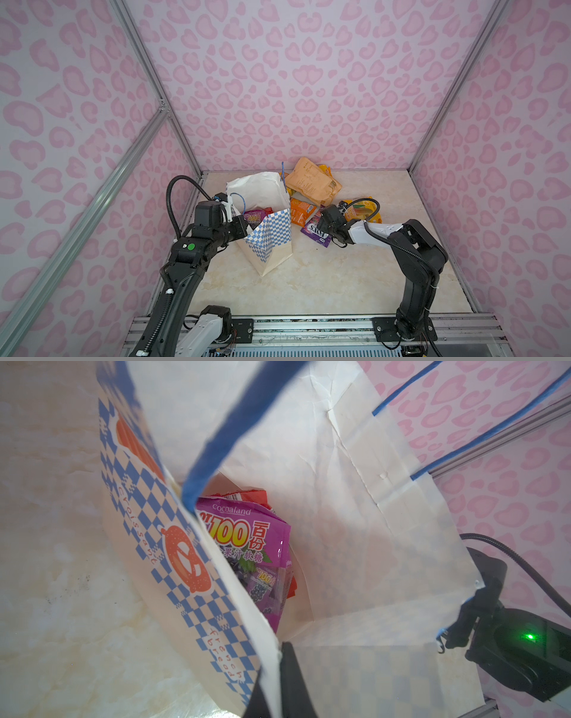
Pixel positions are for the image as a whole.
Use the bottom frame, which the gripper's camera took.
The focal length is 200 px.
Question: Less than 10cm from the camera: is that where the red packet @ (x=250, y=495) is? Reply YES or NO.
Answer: NO.

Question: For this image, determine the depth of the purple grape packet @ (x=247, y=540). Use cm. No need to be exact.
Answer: About 23cm.

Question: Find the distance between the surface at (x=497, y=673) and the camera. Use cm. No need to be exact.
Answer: About 24cm.

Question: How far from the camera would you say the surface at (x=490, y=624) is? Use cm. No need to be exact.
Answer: About 25cm.

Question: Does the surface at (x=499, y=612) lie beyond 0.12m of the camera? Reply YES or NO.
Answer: YES.

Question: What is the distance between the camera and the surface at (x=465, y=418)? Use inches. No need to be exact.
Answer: About 23in.

